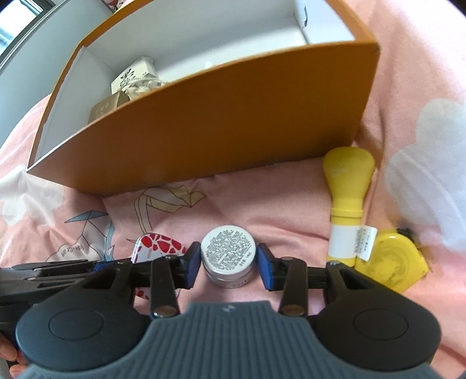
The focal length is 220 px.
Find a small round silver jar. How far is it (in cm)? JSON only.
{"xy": [229, 250], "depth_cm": 13.1}
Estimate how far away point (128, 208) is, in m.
0.217
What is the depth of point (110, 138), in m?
0.124
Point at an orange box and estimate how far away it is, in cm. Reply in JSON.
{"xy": [218, 116], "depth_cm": 11.5}
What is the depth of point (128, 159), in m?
0.153
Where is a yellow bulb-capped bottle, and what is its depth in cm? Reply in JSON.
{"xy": [346, 186], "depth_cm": 12.5}
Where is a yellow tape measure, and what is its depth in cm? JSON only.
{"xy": [390, 262], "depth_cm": 11.0}
